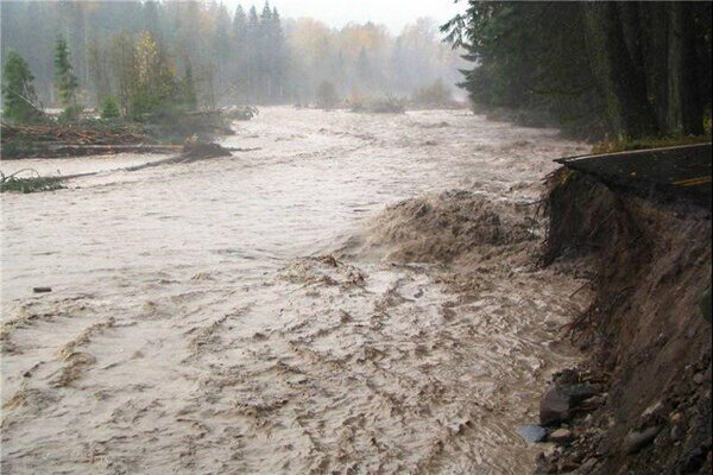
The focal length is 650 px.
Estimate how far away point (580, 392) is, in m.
4.096
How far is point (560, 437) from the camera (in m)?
3.896
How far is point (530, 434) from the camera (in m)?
4.141
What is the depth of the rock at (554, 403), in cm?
414.1
